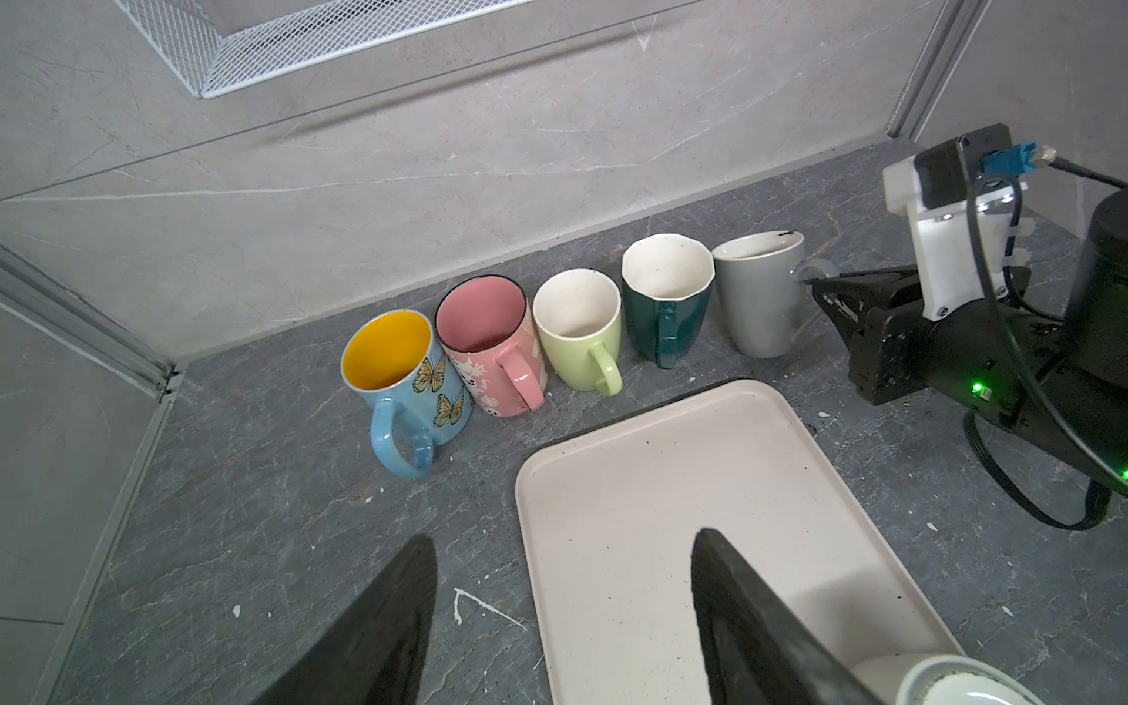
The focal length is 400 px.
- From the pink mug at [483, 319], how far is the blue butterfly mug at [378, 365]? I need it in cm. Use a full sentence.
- The pink mug at [483, 319] and the blue butterfly mug at [378, 365] are 11.0 centimeters apart.
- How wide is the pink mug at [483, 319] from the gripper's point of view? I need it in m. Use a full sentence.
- The pink mug at [483, 319] has a width of 0.077 meters.
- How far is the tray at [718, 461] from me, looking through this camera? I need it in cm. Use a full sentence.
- The distance between the lens and the tray at [718, 461] is 36.3 centimeters.
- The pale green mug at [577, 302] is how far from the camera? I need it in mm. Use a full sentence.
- The distance from the camera to the pale green mug at [577, 302] is 406 millimeters.
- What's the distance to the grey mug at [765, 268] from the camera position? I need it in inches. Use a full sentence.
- The camera is separated from the grey mug at [765, 268] by 13.8 inches.
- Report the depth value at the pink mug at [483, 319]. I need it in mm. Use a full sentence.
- From the lens, the pink mug at [483, 319] is about 399 millimeters away.
